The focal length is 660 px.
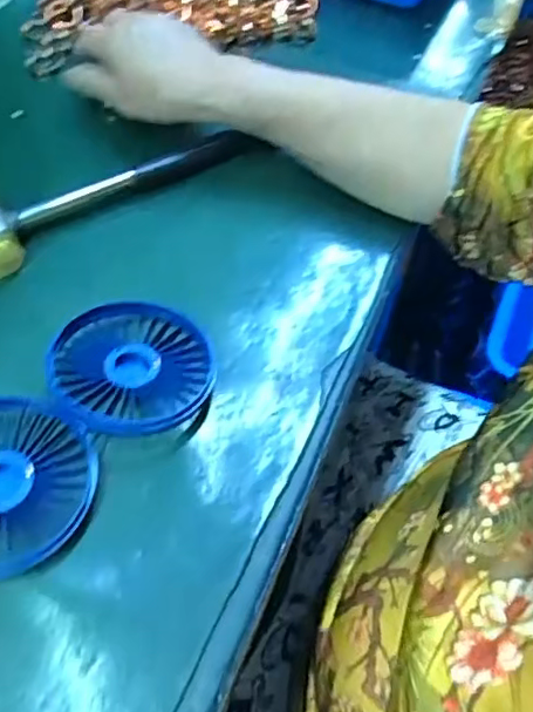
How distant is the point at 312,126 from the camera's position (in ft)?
1.356

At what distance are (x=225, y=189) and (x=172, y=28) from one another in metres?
0.108

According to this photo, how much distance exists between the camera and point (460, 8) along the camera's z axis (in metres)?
0.589

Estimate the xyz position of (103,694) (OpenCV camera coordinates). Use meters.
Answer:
(-0.068, 0.140, 0.291)

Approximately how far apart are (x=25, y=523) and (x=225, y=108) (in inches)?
10.52

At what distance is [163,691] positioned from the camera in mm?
296

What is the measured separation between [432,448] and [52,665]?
368 millimetres

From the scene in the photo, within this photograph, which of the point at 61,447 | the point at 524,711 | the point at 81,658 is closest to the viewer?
the point at 524,711

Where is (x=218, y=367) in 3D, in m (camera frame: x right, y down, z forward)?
(-0.027, 0.006, 0.373)

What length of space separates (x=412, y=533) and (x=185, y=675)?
14.4 centimetres

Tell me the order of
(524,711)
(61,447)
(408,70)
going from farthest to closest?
1. (408,70)
2. (61,447)
3. (524,711)

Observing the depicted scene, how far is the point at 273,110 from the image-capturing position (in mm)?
404

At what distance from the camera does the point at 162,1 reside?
528mm

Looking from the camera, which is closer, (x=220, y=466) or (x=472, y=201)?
(x=220, y=466)

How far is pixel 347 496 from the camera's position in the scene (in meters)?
0.581

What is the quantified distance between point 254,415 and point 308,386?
0.114 ft

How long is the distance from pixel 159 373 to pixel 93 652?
0.133m

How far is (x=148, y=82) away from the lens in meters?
0.411

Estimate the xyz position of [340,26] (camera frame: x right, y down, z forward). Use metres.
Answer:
(0.065, -0.289, 0.557)

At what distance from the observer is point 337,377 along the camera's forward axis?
37.8cm

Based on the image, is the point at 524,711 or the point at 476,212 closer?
the point at 524,711

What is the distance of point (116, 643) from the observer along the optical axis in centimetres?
30.2

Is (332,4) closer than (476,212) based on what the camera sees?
No
